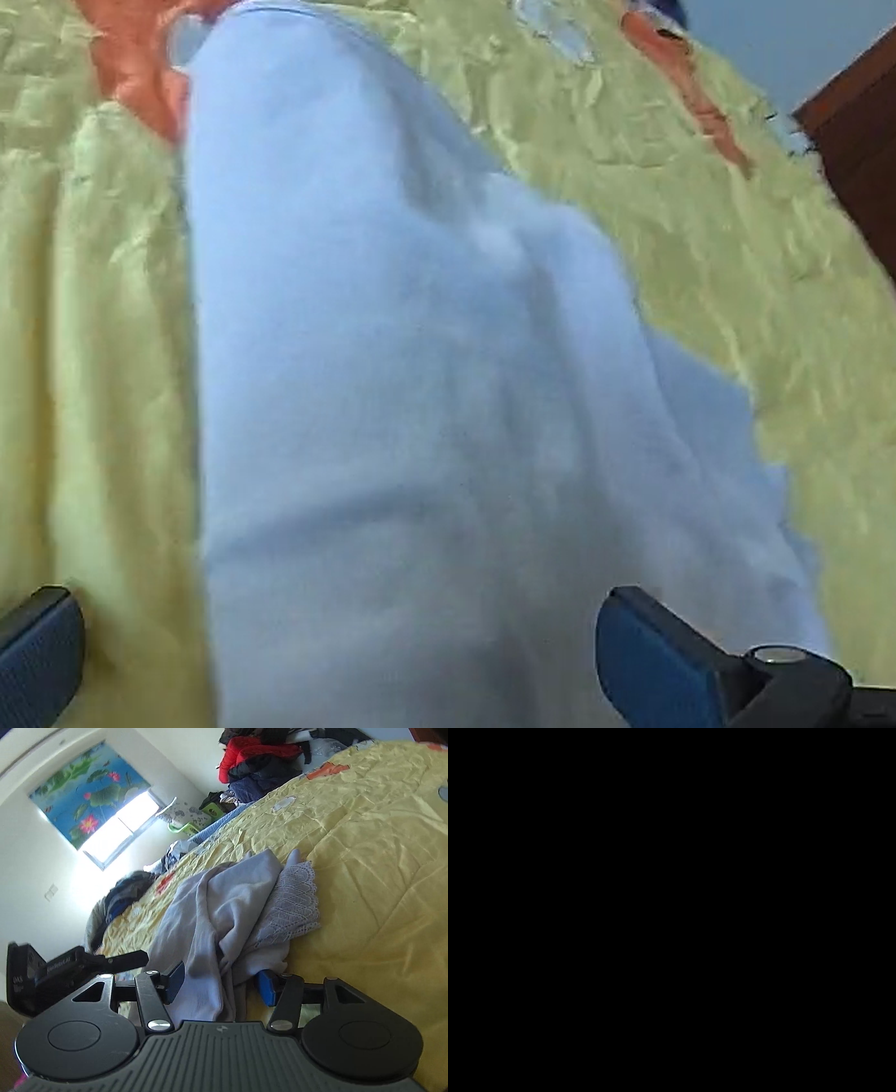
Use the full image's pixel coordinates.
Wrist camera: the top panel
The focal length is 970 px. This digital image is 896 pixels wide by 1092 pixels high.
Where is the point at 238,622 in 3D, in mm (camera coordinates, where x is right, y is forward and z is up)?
(-34, 152, -43)

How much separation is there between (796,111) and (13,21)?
2.082 meters

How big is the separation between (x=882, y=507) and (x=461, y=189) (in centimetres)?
31.2

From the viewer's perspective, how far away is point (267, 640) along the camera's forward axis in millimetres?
149

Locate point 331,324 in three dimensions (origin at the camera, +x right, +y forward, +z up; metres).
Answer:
(-0.022, 0.181, 0.008)

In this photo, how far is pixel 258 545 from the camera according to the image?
0.159 m

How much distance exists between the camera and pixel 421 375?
17.9 cm

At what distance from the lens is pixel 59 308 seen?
0.581 feet

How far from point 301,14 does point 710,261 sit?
0.879ft

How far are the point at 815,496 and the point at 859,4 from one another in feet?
6.092

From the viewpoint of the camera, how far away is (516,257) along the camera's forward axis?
22.1 centimetres

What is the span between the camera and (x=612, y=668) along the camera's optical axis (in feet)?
0.448

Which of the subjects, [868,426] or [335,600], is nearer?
[335,600]

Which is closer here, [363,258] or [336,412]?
[336,412]

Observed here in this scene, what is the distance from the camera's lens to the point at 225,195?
0.204 metres

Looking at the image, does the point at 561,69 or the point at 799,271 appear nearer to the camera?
the point at 561,69

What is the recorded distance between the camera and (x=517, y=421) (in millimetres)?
191

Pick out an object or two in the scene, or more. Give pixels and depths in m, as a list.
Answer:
- pale lilac garment (428, 392): 0.178 m
